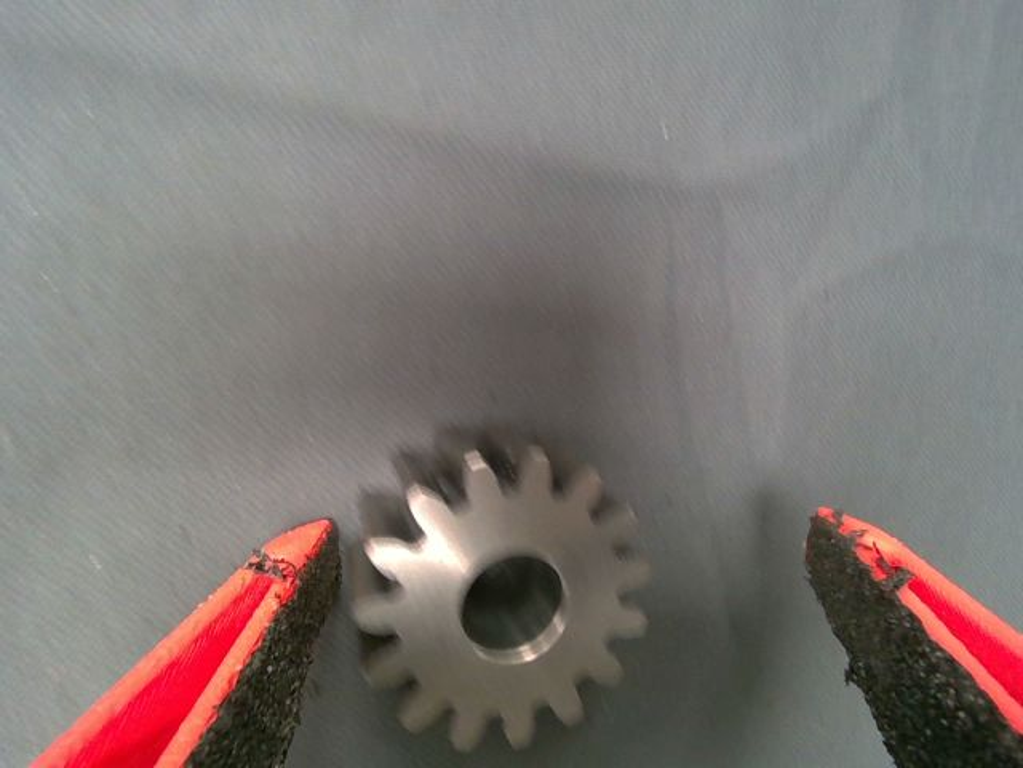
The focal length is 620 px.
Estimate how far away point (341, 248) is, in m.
0.10
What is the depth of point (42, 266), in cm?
8.5
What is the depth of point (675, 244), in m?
0.12
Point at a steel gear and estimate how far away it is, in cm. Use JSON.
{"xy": [464, 548], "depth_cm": 8.8}
